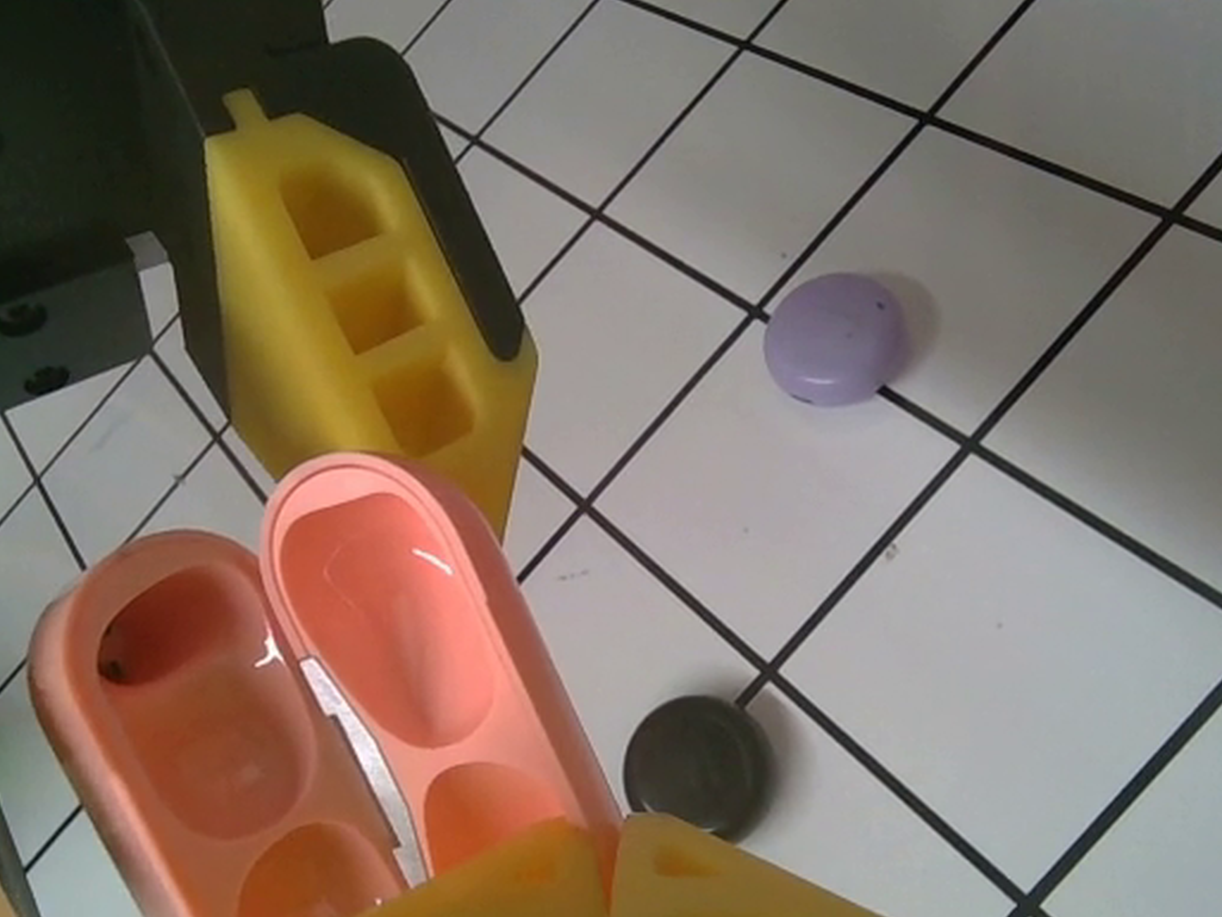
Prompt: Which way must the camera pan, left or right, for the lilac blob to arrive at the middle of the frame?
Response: right

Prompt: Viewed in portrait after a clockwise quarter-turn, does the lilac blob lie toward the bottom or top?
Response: bottom

